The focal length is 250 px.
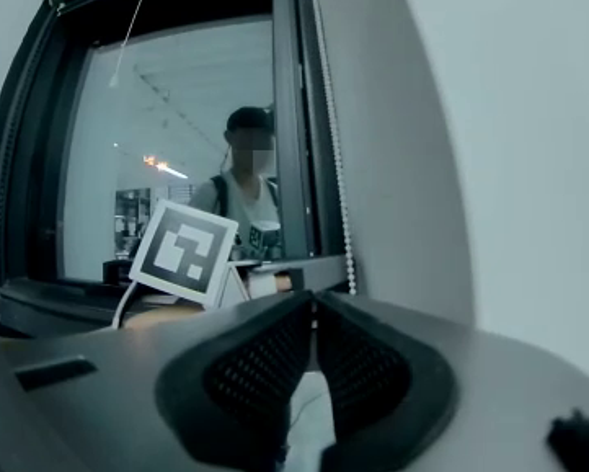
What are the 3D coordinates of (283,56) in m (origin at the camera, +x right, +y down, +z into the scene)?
(-0.024, -0.282, 0.324)

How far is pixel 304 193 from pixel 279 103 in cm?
14.1

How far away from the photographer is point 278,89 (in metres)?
0.327

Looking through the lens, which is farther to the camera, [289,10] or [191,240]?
[289,10]

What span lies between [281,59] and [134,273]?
0.354m

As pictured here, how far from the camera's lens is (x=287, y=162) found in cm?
33.2

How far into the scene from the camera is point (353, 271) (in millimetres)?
251

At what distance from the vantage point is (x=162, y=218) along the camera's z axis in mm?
178

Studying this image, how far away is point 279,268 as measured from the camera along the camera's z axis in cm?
21.6

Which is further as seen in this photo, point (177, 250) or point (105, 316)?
point (105, 316)

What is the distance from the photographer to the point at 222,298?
18.1 centimetres

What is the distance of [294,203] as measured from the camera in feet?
1.097

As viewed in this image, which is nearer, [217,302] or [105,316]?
[217,302]

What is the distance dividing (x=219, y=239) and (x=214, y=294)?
4.0cm

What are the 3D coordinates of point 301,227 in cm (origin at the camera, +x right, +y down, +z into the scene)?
(0.9, -1.1, 33.6)

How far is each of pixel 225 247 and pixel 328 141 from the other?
19.0 cm

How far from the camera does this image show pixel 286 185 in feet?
1.093
